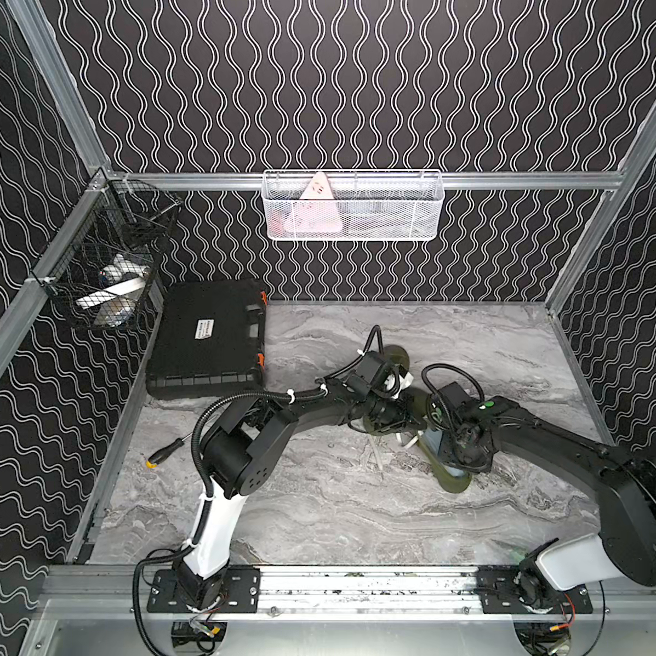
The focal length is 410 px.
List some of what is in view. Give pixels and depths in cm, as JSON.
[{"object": "white wire basket", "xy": [291, 216], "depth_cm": 89.5}, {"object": "black tool case", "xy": [211, 338], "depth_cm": 104.9}, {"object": "aluminium base rail", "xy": [444, 590], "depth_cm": 77.1}, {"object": "pink triangle card", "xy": [317, 213], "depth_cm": 88.4}]
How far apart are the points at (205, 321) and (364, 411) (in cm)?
55.4
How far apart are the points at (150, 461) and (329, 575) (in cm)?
45.1
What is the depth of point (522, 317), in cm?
120.6
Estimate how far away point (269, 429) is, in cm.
54.1
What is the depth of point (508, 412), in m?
0.631
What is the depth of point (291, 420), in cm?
54.4
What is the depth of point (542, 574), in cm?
64.6
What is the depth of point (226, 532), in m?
0.617
